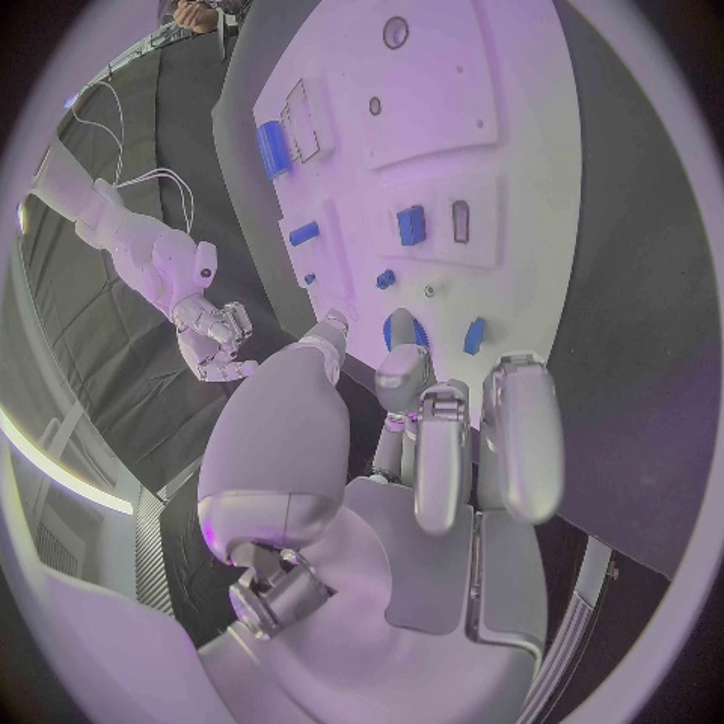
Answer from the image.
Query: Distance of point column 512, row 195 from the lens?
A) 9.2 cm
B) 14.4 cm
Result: A) 9.2 cm
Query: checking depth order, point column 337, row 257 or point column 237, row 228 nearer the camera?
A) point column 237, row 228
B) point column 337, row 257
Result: B) point column 337, row 257
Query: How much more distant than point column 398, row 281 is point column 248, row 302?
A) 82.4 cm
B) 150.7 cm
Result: A) 82.4 cm
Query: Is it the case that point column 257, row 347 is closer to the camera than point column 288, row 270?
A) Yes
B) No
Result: B) No
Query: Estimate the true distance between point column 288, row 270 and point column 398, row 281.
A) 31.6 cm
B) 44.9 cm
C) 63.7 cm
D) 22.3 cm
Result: A) 31.6 cm
